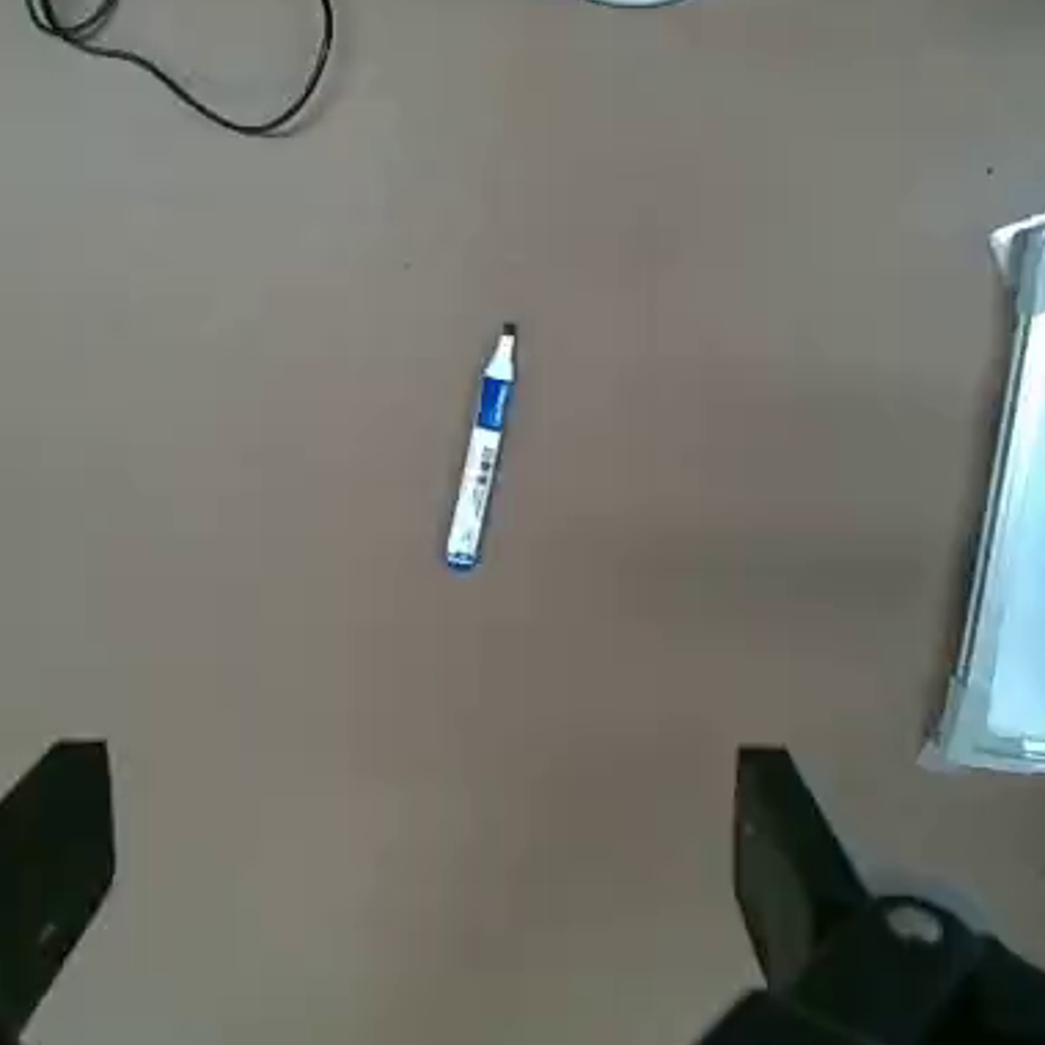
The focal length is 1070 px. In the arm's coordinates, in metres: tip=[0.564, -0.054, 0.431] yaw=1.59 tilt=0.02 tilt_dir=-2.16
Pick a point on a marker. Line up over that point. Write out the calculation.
Marker: pixel (496, 380)
Where the gripper would land: (497, 421)
Offset right in the picture ≈ 0.000 m
Offset up in the picture ≈ 0.022 m
Picture right, in the arm's axes = (cos(yaw), sin(yaw)) = (cos(1.59), sin(1.59)) = (-0.019, 1.000)
Picture up, in the arm's axes = (-sin(yaw), cos(yaw)) = (-1.000, -0.019)
Move = offset right · picture right + offset up · picture up = 0.000 · (-0.019, 1.000) + 0.022 · (-1.000, -0.019) = (-0.022, 0.000) m
Target = tip + move = (0.564, -0.054) + (-0.022, 0.000) = (0.542, -0.054) m
Length of the move = √((-0.022)² + 0.000²) = 0.022 m
Lined up already (within 0.02 m)? 0.022 ≥ 0.02, so no
